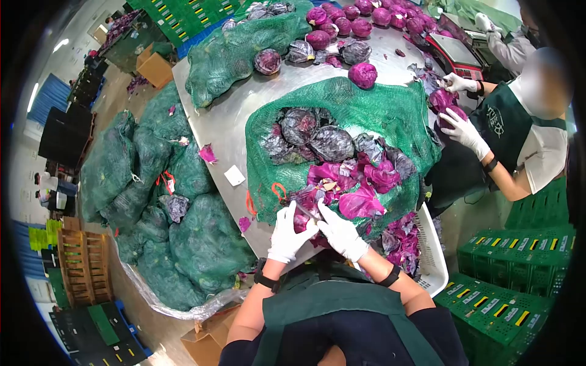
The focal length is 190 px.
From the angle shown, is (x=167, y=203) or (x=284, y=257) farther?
(x=167, y=203)

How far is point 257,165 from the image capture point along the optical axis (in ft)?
1.677

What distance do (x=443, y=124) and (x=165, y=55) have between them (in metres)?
3.012

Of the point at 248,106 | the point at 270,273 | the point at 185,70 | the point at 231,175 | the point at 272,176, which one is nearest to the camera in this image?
the point at 270,273

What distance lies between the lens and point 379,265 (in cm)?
35.6

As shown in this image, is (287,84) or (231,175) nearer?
(231,175)

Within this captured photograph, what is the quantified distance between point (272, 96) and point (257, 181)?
36.9 cm

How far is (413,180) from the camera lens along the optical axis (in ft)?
1.658

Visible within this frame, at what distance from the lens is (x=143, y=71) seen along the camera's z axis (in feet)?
5.459

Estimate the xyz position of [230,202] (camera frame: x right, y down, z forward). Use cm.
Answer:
(-21.4, 7.4, 59.5)

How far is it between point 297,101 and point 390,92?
0.349 metres

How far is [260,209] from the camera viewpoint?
52.8cm

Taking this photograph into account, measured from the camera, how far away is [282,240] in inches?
17.18

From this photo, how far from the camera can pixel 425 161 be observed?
0.524 meters

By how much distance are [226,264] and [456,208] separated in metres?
1.699

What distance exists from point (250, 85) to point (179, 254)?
2.984 feet

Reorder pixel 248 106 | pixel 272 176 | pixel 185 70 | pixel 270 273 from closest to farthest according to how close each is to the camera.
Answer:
1. pixel 270 273
2. pixel 272 176
3. pixel 248 106
4. pixel 185 70

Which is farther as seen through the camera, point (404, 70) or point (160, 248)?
point (160, 248)

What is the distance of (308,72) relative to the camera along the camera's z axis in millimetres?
675

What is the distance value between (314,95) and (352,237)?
0.419 metres

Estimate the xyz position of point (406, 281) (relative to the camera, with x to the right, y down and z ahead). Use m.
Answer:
(0.245, 0.221, 0.315)

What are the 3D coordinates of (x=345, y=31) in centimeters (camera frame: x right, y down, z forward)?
(24.0, -70.7, 65.7)

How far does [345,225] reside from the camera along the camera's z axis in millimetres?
425
